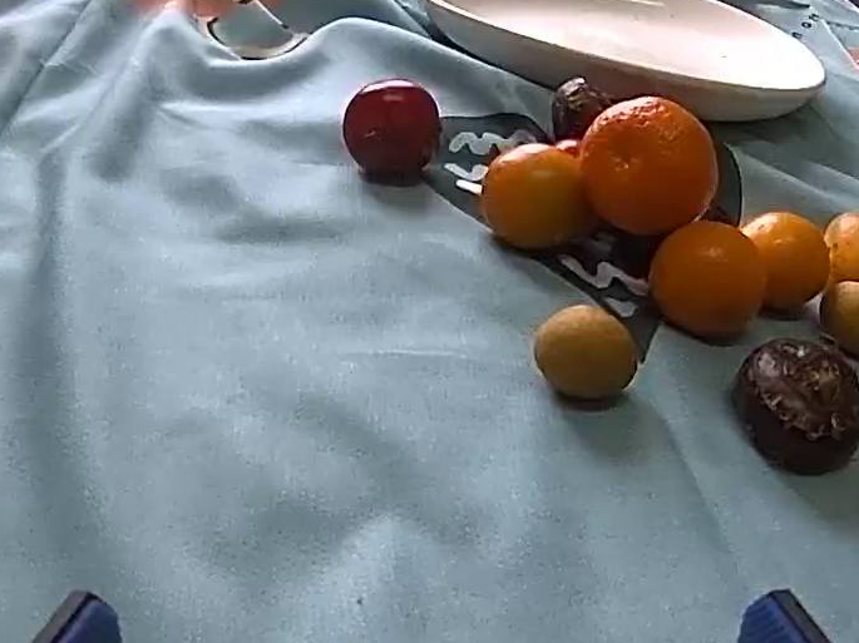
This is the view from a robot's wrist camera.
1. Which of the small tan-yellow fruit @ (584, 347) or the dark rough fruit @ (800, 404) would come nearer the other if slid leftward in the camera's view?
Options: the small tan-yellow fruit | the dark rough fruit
the dark rough fruit
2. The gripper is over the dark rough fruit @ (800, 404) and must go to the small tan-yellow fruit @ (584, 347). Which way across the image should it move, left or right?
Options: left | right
left
